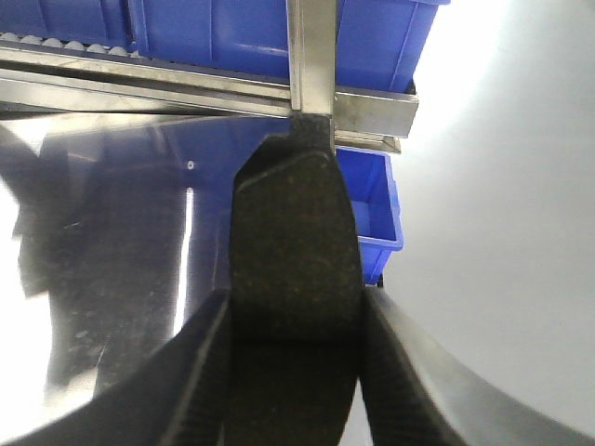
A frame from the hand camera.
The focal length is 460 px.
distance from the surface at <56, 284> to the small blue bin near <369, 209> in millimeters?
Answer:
1165 millimeters.
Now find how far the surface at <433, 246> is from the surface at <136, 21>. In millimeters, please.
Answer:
1244 millimeters.
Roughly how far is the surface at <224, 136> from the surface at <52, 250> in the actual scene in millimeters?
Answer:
270 millimeters.
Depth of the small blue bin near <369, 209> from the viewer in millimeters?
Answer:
1523 millimeters.
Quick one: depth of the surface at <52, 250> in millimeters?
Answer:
497 millimeters.
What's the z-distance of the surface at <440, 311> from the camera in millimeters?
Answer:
1441 millimeters.
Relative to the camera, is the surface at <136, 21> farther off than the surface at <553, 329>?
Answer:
No.
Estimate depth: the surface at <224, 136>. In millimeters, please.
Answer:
656 millimeters.
